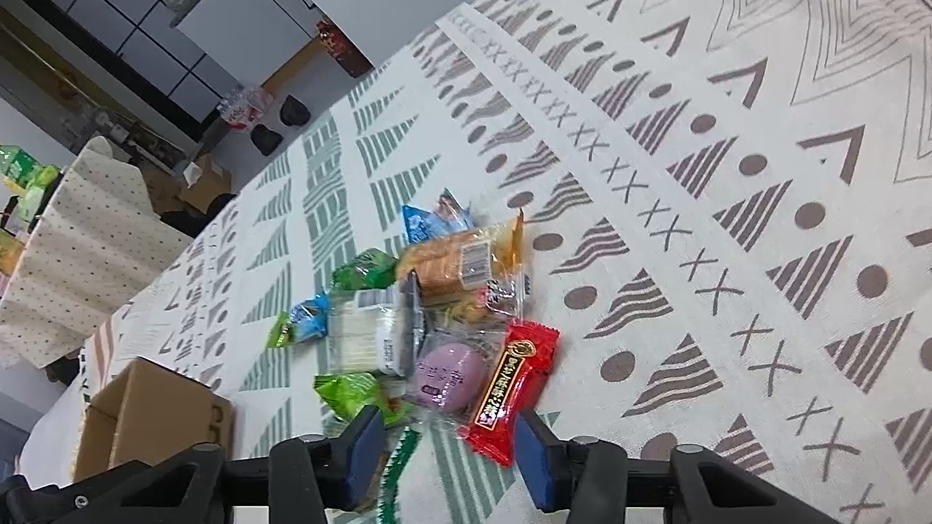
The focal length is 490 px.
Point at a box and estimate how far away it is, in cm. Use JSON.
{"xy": [153, 410], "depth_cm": 29.9}
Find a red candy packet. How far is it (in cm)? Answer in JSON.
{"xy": [514, 387], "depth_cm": 21.8}
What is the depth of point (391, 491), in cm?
24.0
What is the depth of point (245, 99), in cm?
219.5
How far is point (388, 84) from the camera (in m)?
0.506
